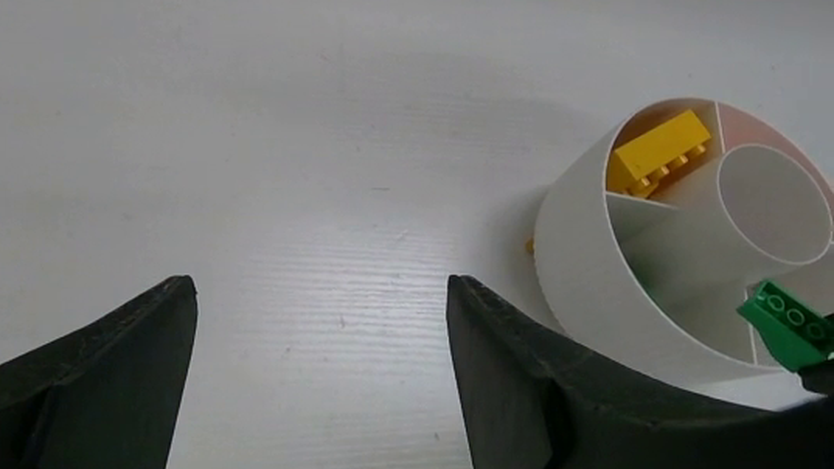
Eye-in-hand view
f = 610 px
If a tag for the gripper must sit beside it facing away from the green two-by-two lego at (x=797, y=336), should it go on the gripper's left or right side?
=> left
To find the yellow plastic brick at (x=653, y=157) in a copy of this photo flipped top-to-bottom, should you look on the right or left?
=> right
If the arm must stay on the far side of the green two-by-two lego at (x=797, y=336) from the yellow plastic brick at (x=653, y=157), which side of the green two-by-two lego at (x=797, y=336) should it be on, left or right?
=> right
